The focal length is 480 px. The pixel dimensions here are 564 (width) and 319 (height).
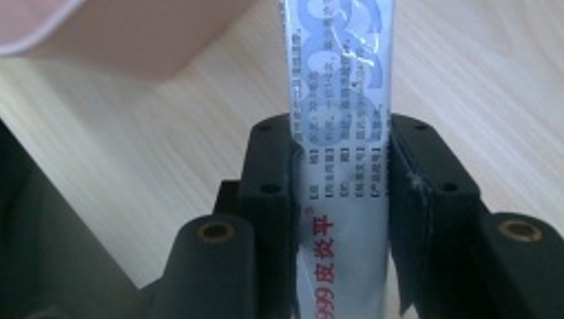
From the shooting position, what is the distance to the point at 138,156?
277 mm

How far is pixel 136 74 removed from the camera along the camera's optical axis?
8.99 inches

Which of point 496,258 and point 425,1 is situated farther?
point 425,1

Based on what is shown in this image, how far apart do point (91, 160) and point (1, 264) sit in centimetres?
13.1

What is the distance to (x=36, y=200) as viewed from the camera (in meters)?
0.350

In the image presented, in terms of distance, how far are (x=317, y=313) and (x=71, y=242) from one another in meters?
0.284

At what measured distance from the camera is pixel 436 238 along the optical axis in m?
0.077

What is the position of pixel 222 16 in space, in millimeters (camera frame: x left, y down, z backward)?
(31, -74, -245)

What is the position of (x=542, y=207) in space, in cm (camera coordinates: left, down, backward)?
(-13.6, 2.5, -24.7)

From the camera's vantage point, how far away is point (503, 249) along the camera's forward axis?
6.6 centimetres

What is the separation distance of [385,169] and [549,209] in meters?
0.194

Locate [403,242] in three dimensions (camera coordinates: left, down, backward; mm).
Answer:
(-23, 15, -90)

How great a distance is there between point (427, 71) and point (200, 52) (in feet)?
0.412

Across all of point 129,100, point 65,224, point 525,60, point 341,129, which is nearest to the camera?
point 341,129

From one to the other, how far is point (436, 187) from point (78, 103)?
0.251 meters

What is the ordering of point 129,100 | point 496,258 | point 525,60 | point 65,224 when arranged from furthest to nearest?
point 65,224
point 129,100
point 525,60
point 496,258

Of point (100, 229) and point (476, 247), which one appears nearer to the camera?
point (476, 247)

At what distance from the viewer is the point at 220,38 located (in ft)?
0.873

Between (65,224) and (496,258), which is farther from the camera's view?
(65,224)

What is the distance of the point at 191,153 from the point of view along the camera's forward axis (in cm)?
27.3

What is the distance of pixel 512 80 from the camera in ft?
0.802

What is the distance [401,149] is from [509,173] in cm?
18.3

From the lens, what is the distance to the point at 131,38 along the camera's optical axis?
7.61 inches
